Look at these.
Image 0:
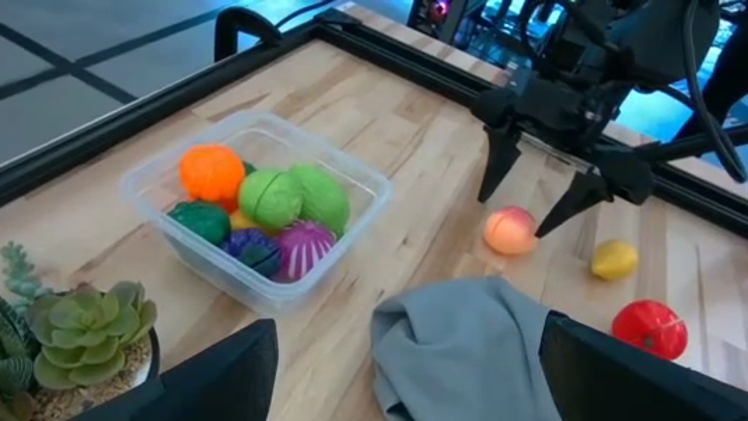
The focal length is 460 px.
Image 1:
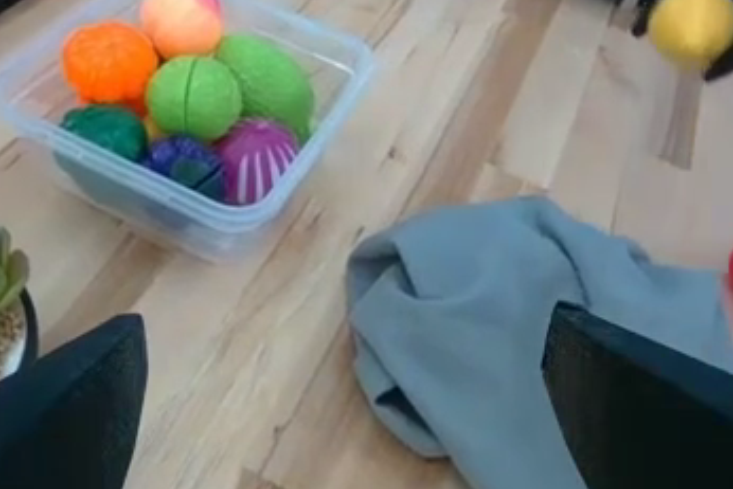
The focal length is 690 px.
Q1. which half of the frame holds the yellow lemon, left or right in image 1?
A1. Right

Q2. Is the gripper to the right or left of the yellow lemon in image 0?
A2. Left

